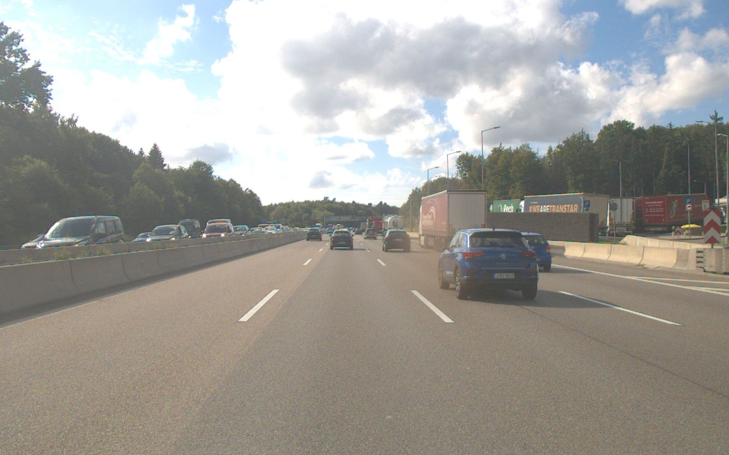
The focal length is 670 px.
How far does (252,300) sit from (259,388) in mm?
7989

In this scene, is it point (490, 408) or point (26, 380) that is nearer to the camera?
point (490, 408)

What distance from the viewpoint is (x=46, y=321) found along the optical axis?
1107 centimetres

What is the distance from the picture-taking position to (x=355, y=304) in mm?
13753

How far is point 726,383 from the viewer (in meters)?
6.80

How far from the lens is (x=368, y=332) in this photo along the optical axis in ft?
32.5

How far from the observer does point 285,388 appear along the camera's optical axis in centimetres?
652

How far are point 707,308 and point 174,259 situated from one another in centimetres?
1736

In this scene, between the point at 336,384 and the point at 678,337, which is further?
the point at 678,337

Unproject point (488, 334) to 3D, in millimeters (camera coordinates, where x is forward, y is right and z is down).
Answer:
(9851, 1826, 1506)

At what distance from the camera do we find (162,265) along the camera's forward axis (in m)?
22.2

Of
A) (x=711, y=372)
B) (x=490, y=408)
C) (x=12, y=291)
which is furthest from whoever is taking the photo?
(x=12, y=291)

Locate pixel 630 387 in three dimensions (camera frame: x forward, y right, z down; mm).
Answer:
(6615, 2630, 1509)

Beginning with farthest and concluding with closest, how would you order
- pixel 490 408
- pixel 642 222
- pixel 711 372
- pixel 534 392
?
pixel 642 222
pixel 711 372
pixel 534 392
pixel 490 408

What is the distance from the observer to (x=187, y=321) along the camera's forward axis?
11187 millimetres

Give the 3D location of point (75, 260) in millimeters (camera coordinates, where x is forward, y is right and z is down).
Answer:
(15301, -6657, 721)

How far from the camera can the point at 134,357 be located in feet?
26.1

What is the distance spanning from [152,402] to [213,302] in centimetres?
809

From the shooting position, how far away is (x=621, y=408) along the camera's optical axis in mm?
5726

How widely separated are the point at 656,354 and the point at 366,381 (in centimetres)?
390

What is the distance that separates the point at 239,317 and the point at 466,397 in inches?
250

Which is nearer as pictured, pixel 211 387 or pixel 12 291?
pixel 211 387

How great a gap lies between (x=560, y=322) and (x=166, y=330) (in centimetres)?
634
